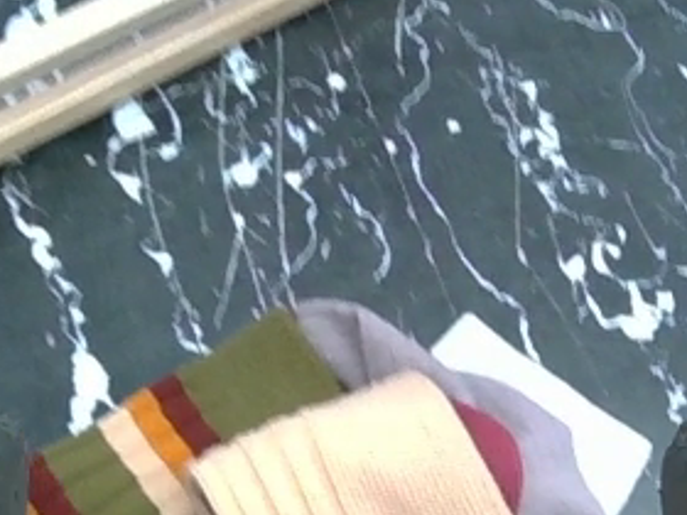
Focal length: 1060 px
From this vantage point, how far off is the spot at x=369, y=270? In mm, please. 377 mm
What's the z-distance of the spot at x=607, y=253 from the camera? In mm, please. 386 mm
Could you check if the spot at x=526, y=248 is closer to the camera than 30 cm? no
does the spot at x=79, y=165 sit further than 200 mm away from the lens yes
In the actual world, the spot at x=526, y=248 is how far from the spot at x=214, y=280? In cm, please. 11.3 cm
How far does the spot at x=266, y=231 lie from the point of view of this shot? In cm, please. 38.2 cm
